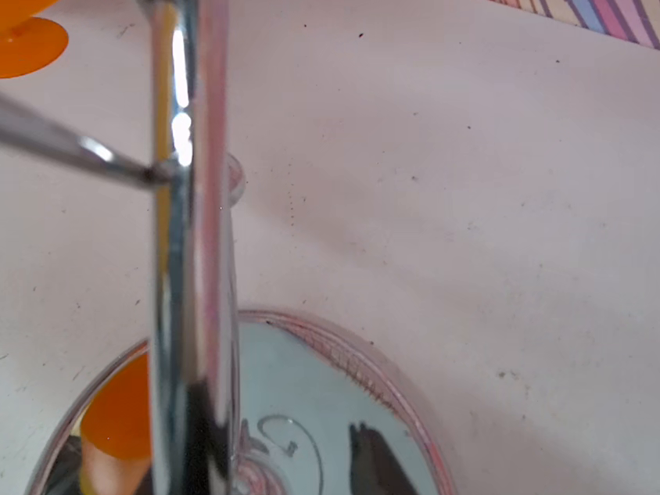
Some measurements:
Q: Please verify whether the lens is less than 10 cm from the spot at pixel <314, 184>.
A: no
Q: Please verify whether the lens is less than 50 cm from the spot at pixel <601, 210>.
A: yes
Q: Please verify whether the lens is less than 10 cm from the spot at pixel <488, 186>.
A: no
